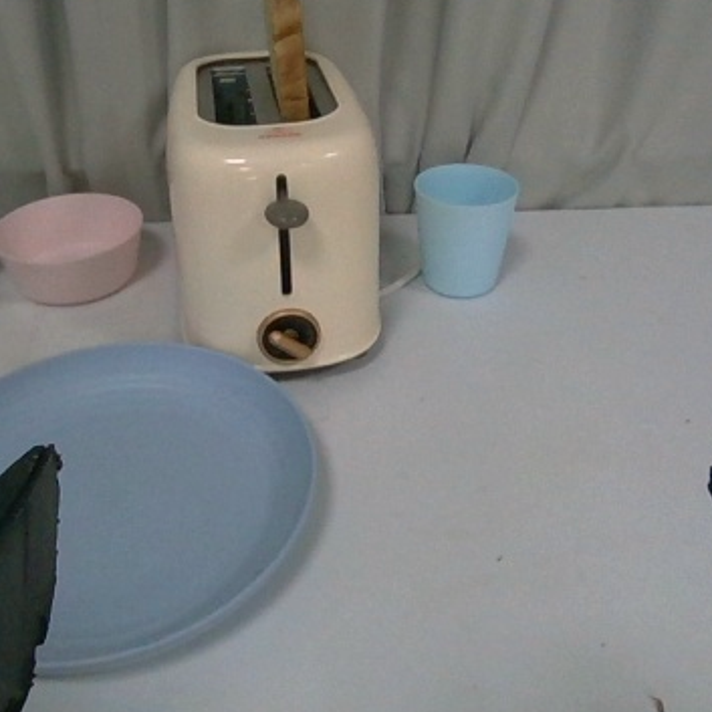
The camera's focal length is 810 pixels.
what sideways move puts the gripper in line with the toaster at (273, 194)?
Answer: 19 millimeters to the left, roughly.
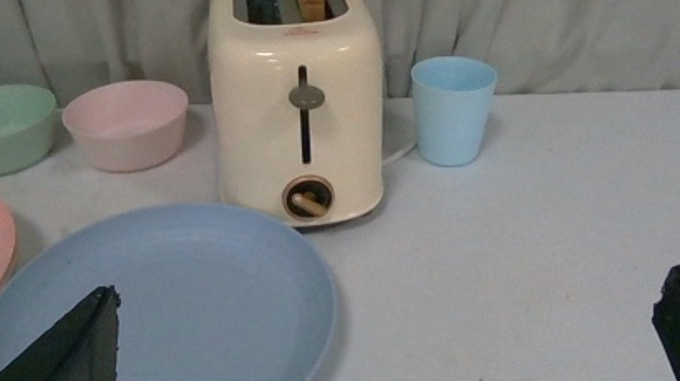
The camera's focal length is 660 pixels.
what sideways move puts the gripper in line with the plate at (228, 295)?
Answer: 66 millimeters to the left, roughly.
